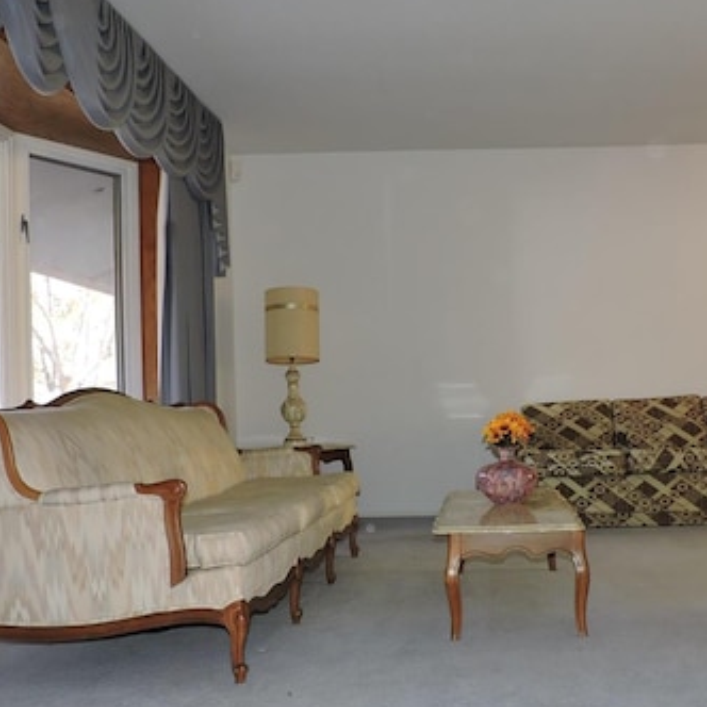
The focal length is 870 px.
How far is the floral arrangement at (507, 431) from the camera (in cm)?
345.5
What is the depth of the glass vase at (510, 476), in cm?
348.6
